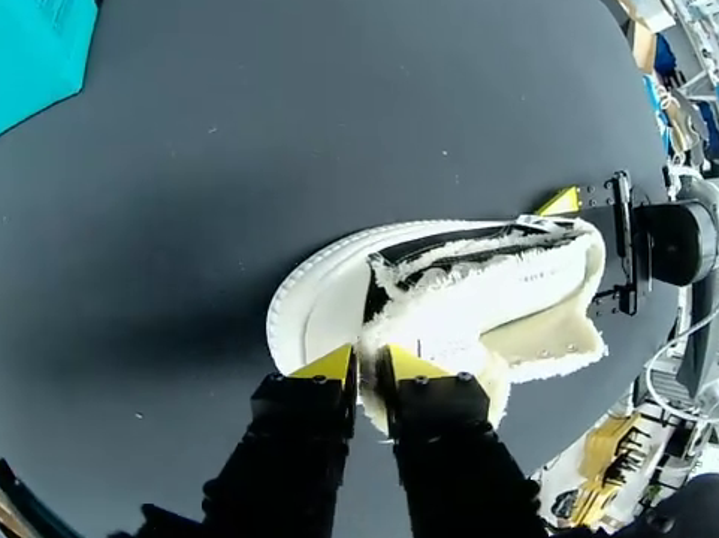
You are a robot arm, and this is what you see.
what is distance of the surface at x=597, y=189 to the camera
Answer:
20.8 centimeters
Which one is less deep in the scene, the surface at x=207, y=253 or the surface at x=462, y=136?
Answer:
the surface at x=207, y=253
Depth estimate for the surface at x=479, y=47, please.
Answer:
22.3 centimeters
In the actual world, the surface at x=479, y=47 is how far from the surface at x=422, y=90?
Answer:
9.3 centimeters
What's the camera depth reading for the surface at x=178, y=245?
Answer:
17.1 centimeters
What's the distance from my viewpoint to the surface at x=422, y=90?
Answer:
20.8 centimeters
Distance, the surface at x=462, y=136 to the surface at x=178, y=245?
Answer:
21.6 centimeters
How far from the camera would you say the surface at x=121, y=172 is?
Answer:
15.6 centimeters
